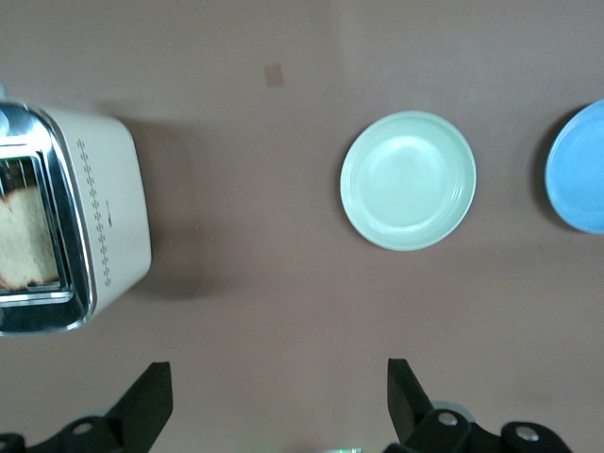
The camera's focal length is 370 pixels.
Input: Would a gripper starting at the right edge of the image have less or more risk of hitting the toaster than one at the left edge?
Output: Less
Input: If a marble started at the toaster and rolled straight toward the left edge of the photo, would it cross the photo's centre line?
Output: No
